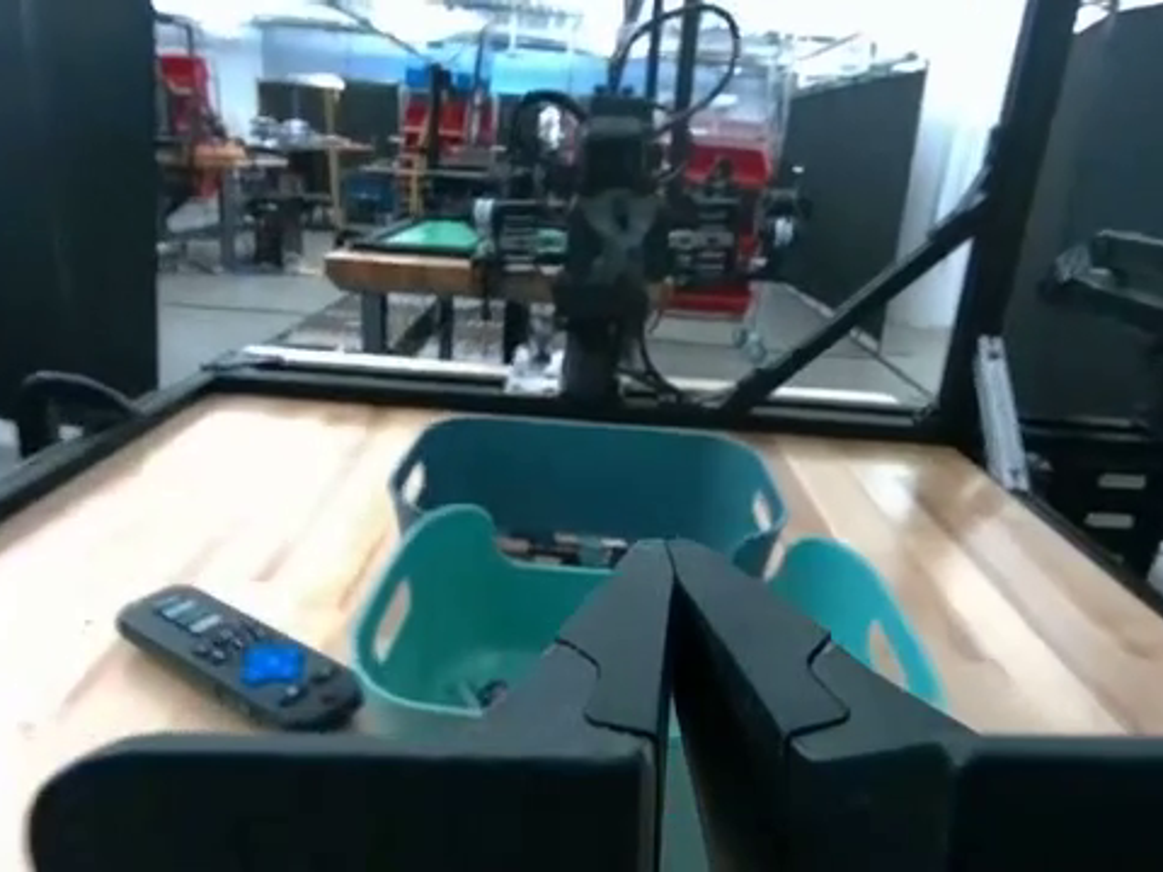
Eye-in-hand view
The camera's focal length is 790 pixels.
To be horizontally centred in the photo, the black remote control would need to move right.
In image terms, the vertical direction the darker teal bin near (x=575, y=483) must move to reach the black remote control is down.
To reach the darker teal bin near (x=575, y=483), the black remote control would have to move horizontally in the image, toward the right.
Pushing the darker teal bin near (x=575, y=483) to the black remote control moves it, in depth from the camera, closer
